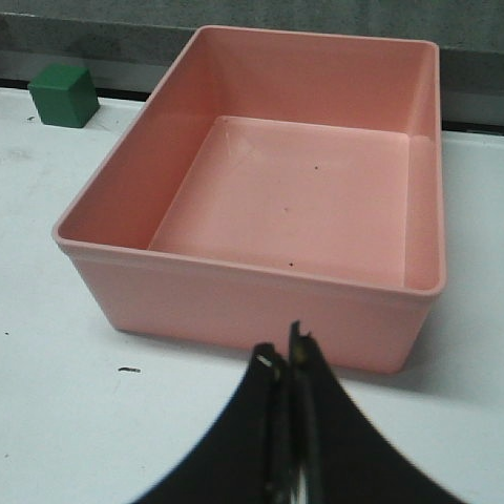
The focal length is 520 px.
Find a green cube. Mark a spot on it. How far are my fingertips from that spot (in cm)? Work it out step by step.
Where the fingertips would meet: at (290, 381), depth ≈ 11.7 cm
Green cube: at (62, 91), depth ≈ 55.3 cm
Ahead = object depth - fingertip depth = 55.3 - 11.7 = 43.6 cm
Right of the fingertips ≈ -23.1 cm
Down from the fingertips ≈ -18.9 cm
Total distance = √(ahead² + right² + down²) = √(43.6² + (-23.1)² + (-18.9)²) = 52.8 cm
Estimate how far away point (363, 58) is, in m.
0.518
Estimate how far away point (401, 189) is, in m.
0.502
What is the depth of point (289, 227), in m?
0.466
